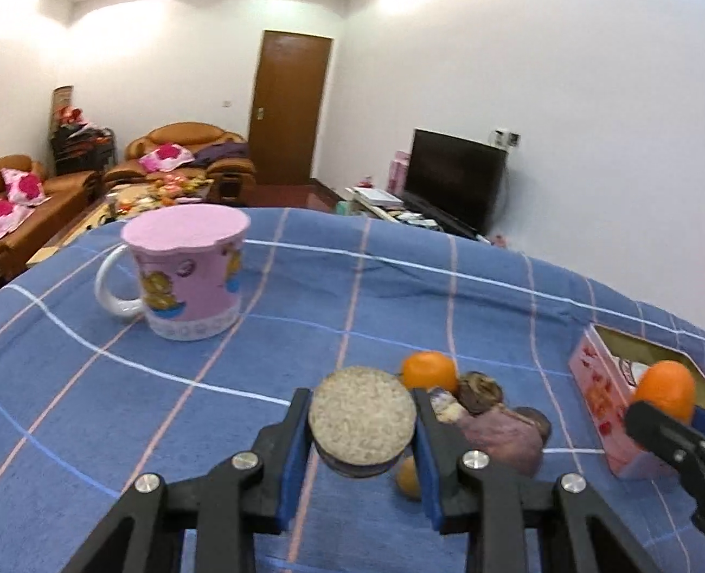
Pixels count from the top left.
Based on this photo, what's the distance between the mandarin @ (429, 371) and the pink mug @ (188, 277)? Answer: 0.172 m
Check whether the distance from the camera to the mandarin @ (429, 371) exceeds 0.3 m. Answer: No
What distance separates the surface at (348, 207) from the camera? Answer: 2.428 m
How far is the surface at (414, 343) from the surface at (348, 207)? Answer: 2.252 m
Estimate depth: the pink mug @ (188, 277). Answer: 0.206 m
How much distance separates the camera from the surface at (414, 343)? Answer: 0.268 m
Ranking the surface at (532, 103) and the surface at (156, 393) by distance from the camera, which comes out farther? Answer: The surface at (532, 103)
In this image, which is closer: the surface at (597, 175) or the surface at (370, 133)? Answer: The surface at (597, 175)
